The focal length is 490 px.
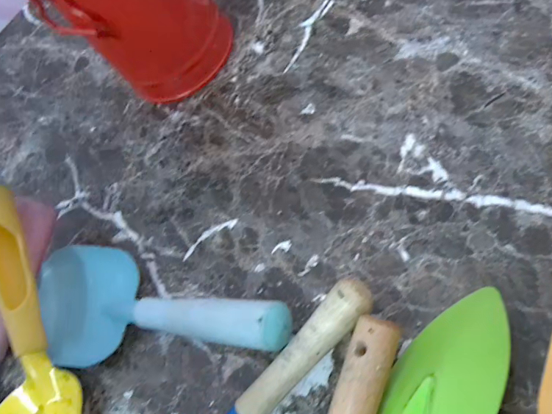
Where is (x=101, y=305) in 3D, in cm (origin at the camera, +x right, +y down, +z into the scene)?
(-10.5, 6.2, 36.4)

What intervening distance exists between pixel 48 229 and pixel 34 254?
2.3 cm

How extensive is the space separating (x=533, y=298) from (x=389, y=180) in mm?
117

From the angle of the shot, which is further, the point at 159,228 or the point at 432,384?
the point at 159,228

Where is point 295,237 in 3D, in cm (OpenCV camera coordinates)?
(1.5, 1.9, 32.9)

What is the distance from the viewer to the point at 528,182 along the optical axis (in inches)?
10.51

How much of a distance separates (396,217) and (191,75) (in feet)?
0.679

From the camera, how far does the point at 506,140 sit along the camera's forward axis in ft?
0.941

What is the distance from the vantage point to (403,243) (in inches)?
11.36

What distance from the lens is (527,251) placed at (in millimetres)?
248

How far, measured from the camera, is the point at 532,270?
0.242m

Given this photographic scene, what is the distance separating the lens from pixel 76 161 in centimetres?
46.2

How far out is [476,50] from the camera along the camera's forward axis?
330mm

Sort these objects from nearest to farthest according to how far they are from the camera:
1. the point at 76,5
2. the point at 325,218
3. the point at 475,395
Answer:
the point at 475,395 < the point at 325,218 < the point at 76,5

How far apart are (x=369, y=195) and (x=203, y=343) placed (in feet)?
0.437

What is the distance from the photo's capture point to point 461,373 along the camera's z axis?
21.1 cm

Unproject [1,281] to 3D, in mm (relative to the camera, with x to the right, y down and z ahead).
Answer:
(-155, 46, 361)

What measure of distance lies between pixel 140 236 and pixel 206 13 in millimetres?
164

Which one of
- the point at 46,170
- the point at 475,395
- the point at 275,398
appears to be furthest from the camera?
the point at 46,170

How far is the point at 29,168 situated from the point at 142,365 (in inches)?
8.46

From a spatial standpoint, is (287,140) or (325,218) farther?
(287,140)

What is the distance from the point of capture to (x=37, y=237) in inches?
15.68

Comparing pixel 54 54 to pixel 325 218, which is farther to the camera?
pixel 54 54
